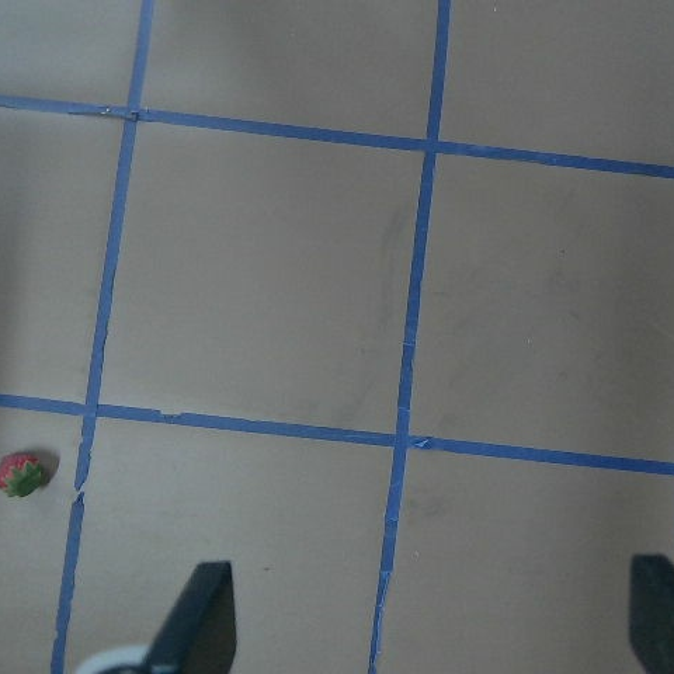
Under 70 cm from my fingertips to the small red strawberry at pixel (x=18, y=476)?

yes

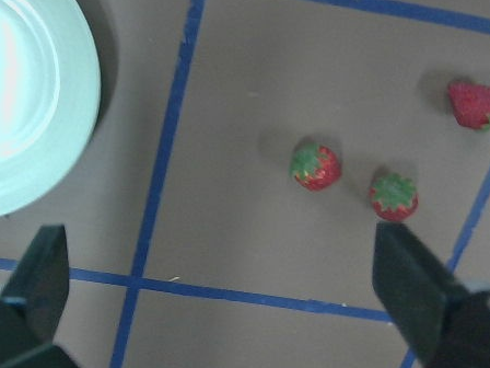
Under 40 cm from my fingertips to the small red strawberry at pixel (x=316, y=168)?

yes

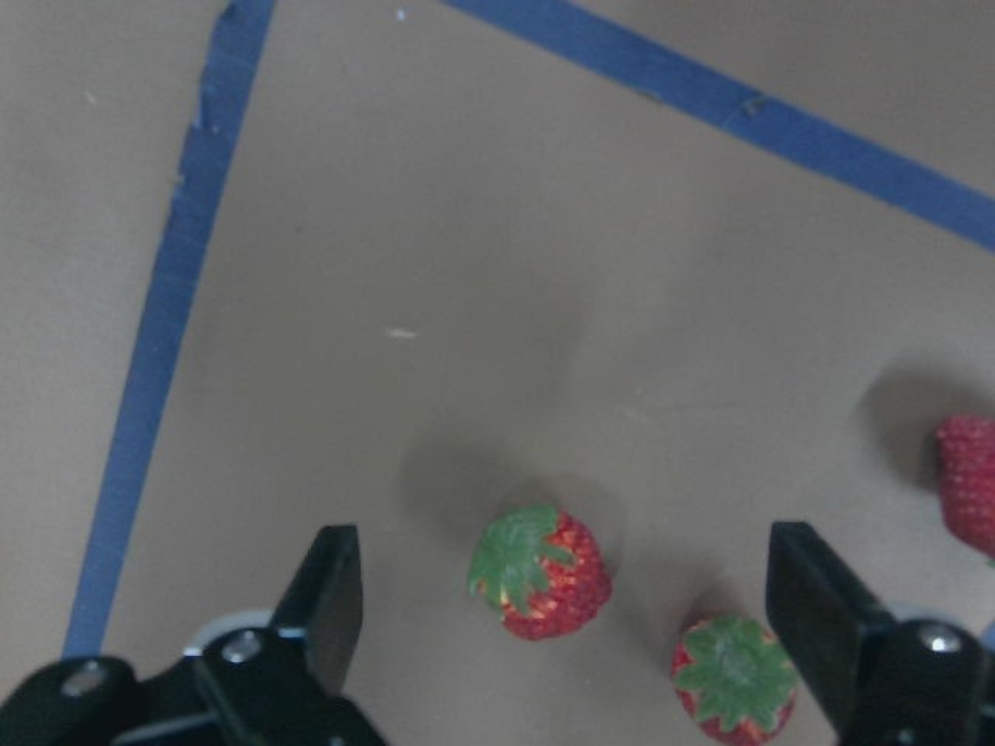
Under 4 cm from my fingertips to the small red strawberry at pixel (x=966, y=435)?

no

